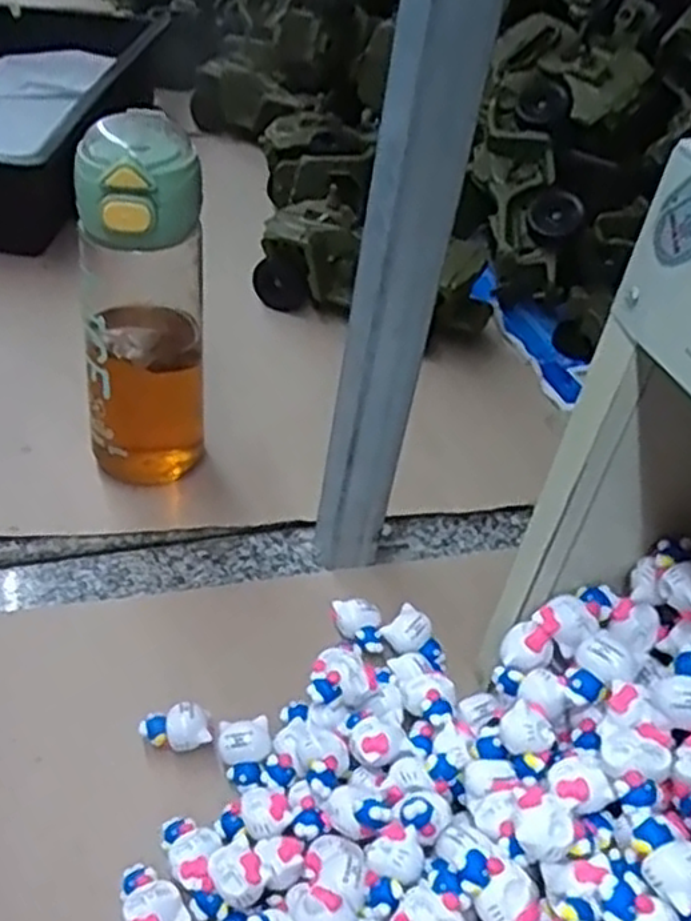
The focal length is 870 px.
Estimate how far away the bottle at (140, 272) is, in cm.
51.0
